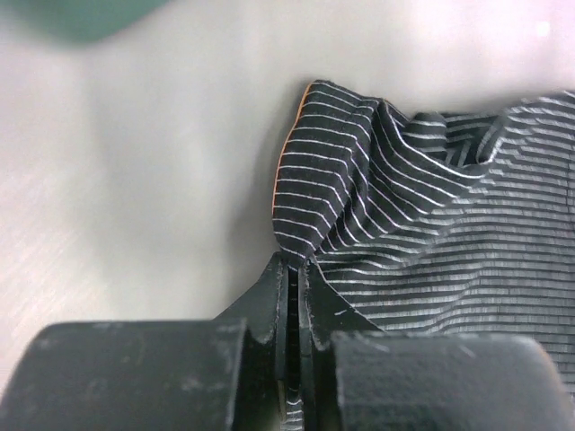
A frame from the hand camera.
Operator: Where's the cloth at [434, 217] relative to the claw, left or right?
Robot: Right
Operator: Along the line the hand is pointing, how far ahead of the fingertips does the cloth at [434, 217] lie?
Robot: Roughly 2.8 cm
